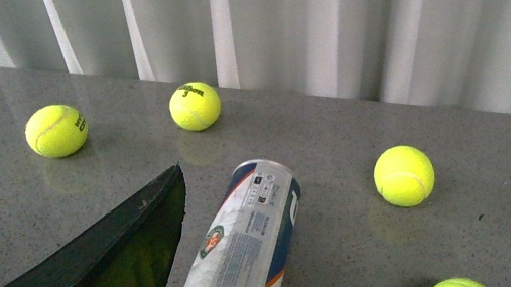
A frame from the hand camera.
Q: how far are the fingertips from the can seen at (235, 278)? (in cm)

24.3 centimeters

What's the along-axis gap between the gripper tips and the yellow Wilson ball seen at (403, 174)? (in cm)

24.9 centimeters

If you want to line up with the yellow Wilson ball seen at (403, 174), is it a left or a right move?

Right

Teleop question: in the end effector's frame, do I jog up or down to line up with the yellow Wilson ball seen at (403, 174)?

Down

